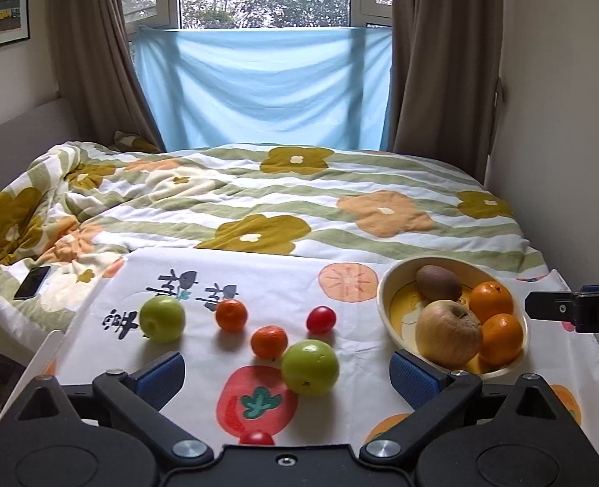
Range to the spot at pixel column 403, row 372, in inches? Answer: 4.7
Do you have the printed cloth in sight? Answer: yes
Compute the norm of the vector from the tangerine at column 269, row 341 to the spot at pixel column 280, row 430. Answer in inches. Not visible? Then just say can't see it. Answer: 3.5
